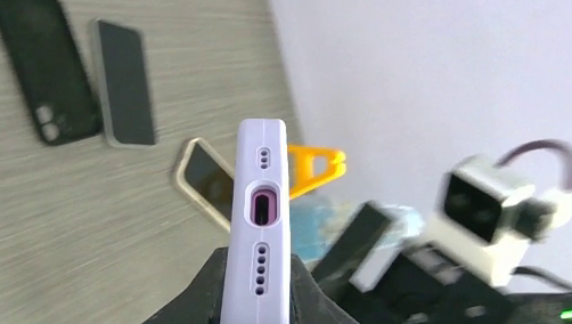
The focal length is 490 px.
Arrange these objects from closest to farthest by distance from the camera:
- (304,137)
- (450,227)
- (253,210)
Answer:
1. (253,210)
2. (450,227)
3. (304,137)

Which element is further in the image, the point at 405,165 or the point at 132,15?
the point at 405,165

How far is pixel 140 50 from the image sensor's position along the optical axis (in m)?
0.607

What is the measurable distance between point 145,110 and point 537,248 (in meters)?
0.631

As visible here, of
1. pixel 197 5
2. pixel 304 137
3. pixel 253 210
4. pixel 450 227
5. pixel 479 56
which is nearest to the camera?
pixel 253 210

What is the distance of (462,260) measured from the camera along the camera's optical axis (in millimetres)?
307

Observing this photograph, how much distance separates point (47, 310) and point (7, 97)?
0.205 meters

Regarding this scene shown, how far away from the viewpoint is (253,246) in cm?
9.3

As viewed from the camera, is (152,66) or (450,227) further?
(152,66)

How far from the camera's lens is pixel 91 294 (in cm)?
48.9

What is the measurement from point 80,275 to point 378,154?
1.839 ft

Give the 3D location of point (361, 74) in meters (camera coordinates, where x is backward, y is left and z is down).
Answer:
(-0.869, -0.129, -0.149)

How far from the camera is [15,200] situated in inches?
17.40

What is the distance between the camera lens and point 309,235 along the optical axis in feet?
2.481

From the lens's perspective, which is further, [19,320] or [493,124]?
[493,124]

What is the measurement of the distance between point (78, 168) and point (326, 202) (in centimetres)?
38.5

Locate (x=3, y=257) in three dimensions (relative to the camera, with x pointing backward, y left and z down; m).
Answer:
(-0.423, 0.253, 0.085)

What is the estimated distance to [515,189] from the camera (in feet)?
0.935

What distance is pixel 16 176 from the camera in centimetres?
44.8

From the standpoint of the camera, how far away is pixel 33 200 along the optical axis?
0.457m

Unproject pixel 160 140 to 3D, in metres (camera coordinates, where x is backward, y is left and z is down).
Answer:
(-0.610, 0.158, -0.026)

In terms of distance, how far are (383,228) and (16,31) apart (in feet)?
1.299
